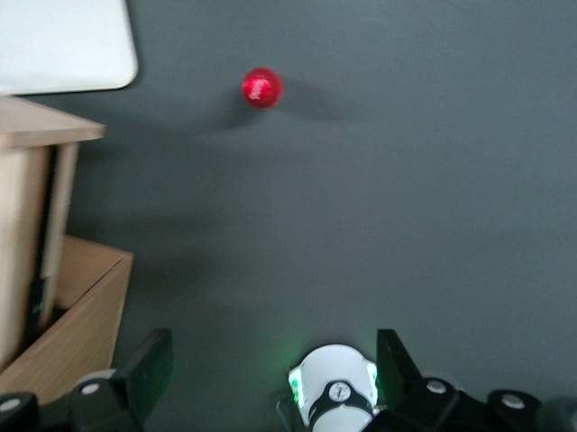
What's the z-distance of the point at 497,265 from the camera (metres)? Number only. 0.643
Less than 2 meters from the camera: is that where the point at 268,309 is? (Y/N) Y
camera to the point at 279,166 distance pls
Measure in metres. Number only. 0.574
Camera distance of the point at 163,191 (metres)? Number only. 0.585
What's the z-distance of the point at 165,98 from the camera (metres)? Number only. 0.536
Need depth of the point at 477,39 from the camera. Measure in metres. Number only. 0.518
